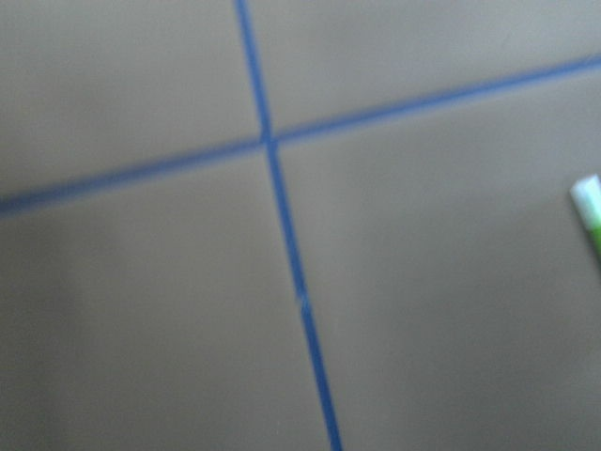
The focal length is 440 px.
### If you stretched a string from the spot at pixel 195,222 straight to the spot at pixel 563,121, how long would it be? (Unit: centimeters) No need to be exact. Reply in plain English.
The vector from the spot at pixel 195,222 to the spot at pixel 563,121 has a length of 32 centimeters.

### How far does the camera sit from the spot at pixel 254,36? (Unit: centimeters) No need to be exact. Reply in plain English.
In camera coordinates, the spot at pixel 254,36 has a depth of 37 centimeters.

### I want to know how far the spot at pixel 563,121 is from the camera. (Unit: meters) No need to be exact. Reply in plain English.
The spot at pixel 563,121 appears at a camera distance of 0.36 meters.

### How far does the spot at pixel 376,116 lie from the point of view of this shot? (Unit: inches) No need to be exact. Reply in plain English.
The spot at pixel 376,116 lies at roughly 14 inches from the camera.

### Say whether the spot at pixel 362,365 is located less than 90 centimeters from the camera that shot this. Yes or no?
Yes.

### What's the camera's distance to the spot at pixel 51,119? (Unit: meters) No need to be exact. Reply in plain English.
In camera coordinates, the spot at pixel 51,119 has a depth of 0.37 meters.

